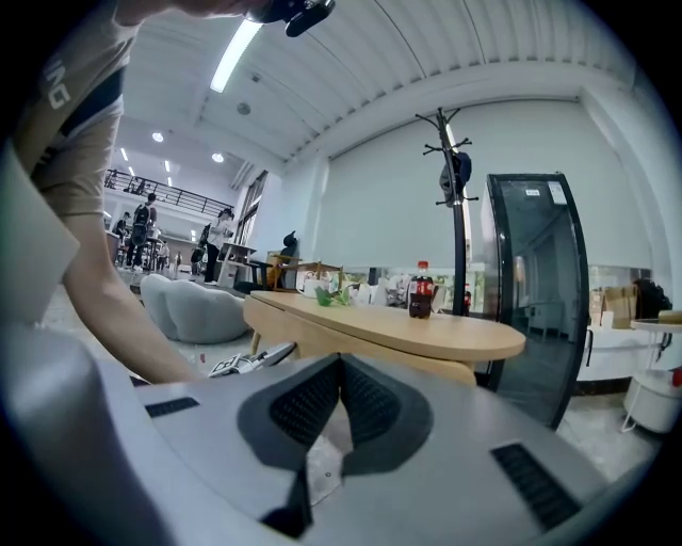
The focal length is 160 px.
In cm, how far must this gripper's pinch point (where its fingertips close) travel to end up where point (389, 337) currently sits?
12.9

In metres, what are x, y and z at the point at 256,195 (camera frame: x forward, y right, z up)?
(5.334, -3.351, 2.995)

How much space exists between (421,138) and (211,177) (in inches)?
359.08

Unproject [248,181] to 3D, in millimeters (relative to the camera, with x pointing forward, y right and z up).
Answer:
(6205, -4411, 4277)

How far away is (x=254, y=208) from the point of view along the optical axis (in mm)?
4998

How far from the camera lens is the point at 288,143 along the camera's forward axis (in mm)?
2357

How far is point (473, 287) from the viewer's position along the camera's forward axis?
1.032 meters

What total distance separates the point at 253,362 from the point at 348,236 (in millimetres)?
1666

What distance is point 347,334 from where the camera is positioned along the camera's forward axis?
0.256 m

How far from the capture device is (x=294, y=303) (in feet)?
1.521

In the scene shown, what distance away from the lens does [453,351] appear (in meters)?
0.160

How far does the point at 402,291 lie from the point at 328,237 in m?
1.232

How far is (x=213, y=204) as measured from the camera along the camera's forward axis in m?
6.123

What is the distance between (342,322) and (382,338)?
3.16 inches

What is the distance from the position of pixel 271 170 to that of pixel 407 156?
2.619 meters

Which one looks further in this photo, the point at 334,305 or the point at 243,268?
the point at 243,268

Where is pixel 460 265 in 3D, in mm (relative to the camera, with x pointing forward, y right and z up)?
(625, 521, 41)

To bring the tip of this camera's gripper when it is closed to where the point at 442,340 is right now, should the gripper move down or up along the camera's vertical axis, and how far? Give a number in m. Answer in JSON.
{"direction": "down", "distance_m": 0.039}

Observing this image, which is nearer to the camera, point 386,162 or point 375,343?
point 375,343

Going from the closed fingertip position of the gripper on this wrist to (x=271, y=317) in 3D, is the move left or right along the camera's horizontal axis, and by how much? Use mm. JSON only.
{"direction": "left", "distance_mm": 211}

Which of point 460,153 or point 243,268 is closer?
point 460,153

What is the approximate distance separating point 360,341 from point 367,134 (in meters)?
2.622

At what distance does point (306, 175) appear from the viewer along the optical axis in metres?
2.337

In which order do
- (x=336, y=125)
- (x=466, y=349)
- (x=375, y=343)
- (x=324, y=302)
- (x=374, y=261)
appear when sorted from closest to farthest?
1. (x=466, y=349)
2. (x=375, y=343)
3. (x=324, y=302)
4. (x=374, y=261)
5. (x=336, y=125)

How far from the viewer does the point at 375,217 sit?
160.5cm

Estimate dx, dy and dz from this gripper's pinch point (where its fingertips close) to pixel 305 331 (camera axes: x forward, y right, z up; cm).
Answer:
(21.9, -7.6, -6.8)

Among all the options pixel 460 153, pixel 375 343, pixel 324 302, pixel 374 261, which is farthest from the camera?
pixel 374 261
